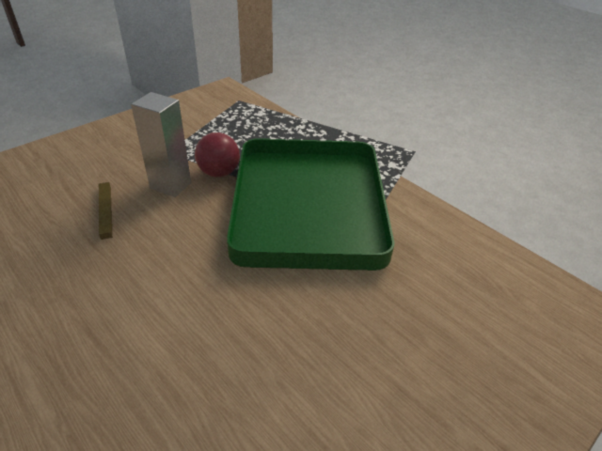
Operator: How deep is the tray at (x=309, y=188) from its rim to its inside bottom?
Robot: 2.7 centimetres
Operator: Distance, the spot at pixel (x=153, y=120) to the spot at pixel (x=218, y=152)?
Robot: 11.1 centimetres
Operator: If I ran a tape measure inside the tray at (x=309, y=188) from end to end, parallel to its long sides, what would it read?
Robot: 26.6 centimetres
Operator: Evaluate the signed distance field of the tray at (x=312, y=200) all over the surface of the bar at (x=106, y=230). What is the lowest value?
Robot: 16.4 centimetres
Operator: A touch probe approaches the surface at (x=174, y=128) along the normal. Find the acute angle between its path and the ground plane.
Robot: 0°
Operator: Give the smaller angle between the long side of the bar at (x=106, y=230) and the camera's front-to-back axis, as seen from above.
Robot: 20°
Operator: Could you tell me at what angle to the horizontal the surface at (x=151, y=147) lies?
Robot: 90°
